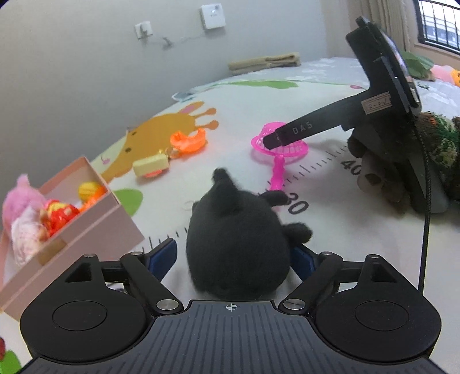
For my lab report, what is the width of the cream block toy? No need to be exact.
3 cm

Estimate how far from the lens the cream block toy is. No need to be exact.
30 cm

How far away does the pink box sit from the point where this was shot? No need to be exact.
16 cm

